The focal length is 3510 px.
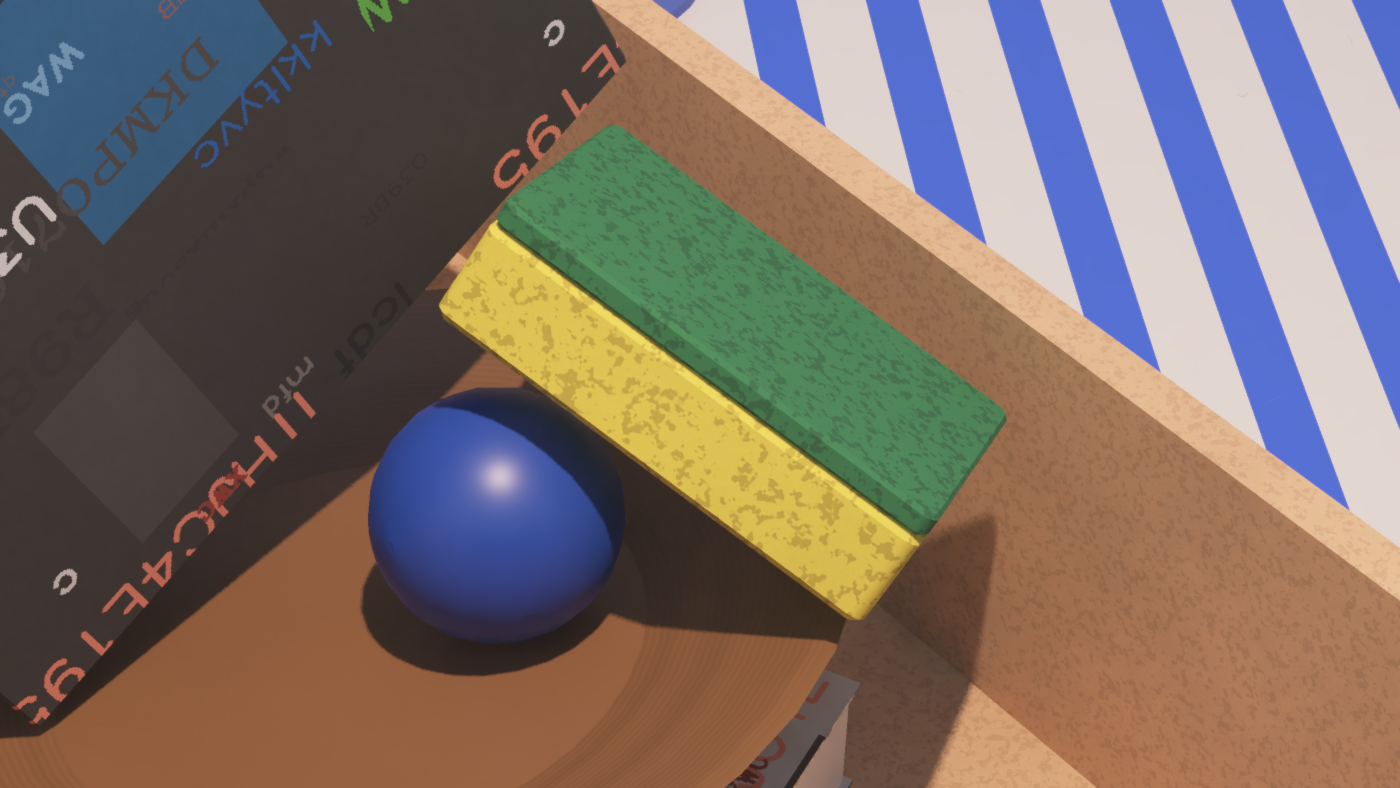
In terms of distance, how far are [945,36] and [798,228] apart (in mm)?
245

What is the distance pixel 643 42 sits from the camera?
849 mm

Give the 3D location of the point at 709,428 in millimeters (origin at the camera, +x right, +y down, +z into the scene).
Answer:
(2, 7, 721)

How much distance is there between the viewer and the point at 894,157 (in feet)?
3.32

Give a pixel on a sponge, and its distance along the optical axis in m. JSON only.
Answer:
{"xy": [724, 366], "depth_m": 0.716}

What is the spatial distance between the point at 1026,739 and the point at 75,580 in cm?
23.2

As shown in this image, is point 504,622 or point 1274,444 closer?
point 504,622

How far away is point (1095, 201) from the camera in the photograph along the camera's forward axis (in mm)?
1000

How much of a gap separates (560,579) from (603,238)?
0.245ft

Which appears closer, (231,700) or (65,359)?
(65,359)

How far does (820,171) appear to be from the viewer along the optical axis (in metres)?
0.81

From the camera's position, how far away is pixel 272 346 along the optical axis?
76.3 cm

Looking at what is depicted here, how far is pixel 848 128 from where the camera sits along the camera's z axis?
1.02 metres

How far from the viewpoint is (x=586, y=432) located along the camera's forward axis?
0.76 metres

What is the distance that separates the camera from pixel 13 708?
29.98 inches

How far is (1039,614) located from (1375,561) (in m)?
0.12

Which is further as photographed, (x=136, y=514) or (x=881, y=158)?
(x=881, y=158)

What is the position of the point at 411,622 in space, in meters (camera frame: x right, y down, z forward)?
(-0.065, 0.051, 0.787)
